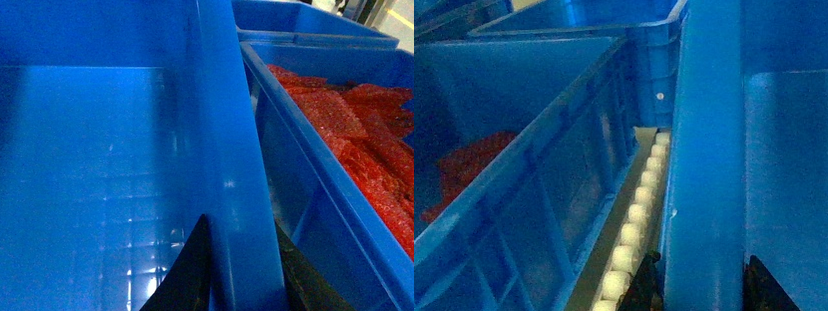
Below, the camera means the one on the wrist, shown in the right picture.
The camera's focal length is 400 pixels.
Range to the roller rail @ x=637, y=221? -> about 18.0 inches
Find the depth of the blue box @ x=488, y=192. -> about 9.9 inches
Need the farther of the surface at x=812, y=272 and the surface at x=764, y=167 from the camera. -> the surface at x=764, y=167
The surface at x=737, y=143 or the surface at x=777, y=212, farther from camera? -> the surface at x=777, y=212
